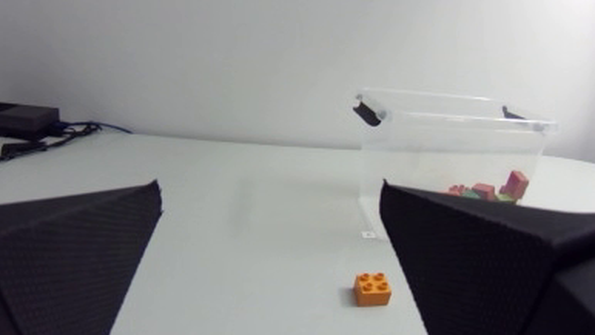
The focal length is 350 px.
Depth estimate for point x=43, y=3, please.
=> 25.4 inches
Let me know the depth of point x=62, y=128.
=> 27.1 inches
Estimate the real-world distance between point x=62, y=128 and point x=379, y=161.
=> 27.8 inches
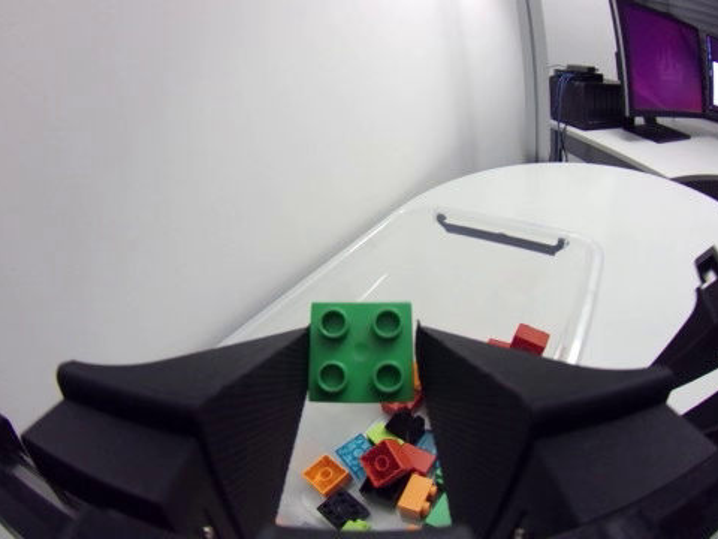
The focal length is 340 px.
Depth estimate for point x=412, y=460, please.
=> 10.0 inches
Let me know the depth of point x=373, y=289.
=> 11.5 inches
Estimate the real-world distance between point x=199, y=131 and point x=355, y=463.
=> 16.6 inches
